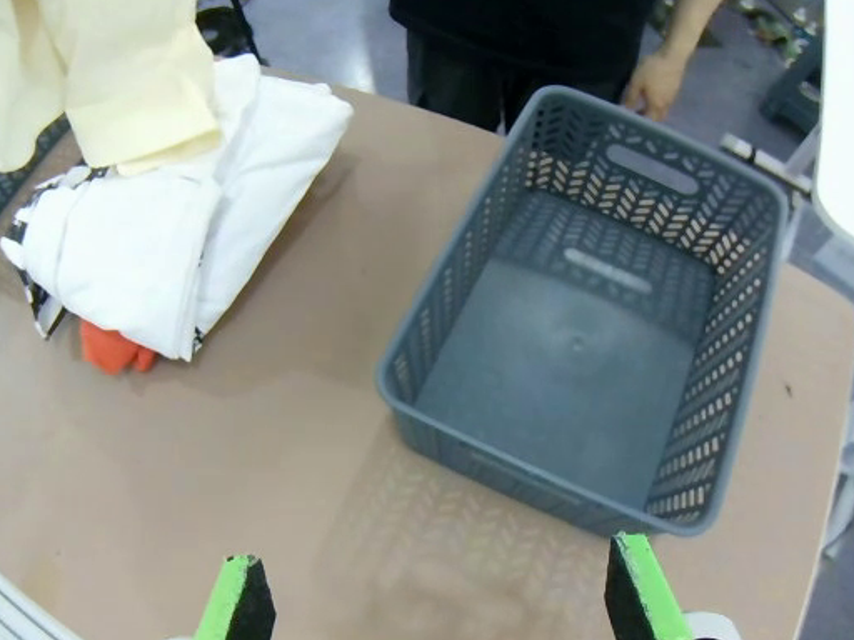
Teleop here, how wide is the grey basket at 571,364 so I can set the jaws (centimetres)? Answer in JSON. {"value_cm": 22.0}
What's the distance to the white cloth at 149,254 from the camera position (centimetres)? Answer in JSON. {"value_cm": 40.2}
